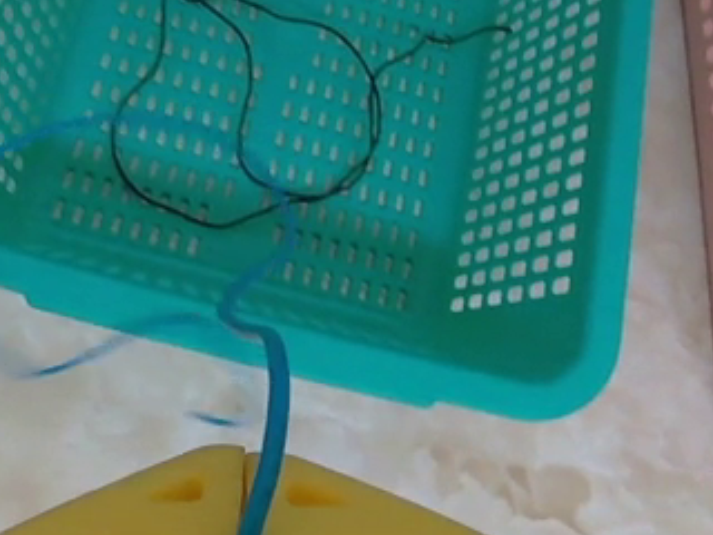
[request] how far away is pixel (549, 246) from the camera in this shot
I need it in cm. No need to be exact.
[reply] 36 cm
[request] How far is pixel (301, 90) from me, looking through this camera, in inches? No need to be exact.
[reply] 17 in
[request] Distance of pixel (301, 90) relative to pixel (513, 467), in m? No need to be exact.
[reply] 0.20 m
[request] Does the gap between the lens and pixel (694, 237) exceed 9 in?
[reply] Yes
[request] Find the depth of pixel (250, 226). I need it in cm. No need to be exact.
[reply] 40 cm
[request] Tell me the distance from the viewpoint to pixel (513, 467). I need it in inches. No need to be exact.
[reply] 16 in
